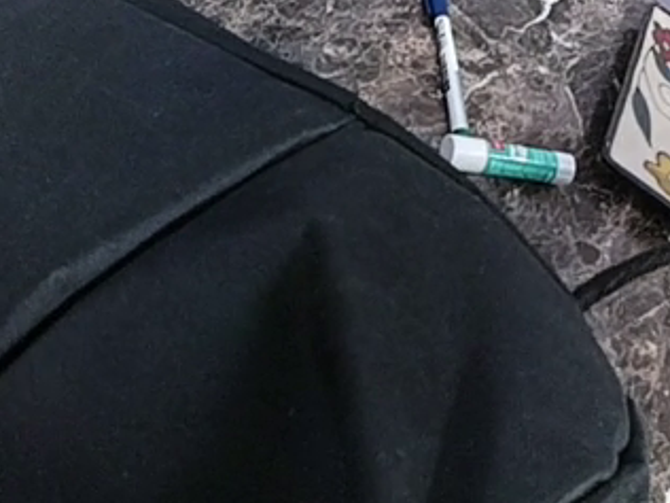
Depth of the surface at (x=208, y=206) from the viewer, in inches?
About 8.0 inches from the camera.
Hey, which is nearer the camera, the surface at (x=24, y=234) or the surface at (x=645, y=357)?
It's the surface at (x=24, y=234).
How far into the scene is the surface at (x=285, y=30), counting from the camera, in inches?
The camera is 16.6 inches from the surface at (x=285, y=30).
